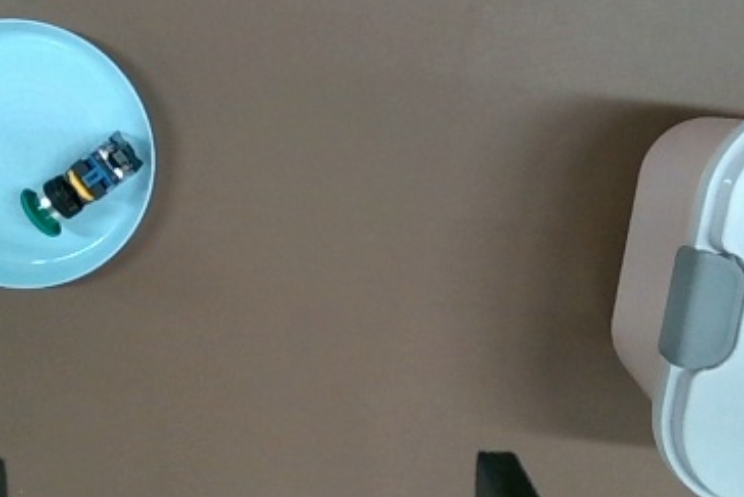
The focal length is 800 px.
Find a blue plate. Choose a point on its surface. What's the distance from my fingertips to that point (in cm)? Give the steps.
Where the fingertips would meet: pixel (247, 468), depth ≈ 16.4 cm
Blue plate: pixel (7, 99), depth ≈ 54.4 cm
Forward = object depth − fingertip depth = 54.4 − 16.4 = 38.0 cm
Right of the fingertips ≈ -18.9 cm
Down from the fingertips ≈ -11.0 cm
Distance = √(forward² + right² + down²) = √(38.0² + (-18.9)² + (-11.0)²) = 43.8 cm
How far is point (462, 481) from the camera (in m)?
0.600
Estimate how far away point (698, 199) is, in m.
0.415
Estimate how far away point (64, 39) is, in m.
0.531
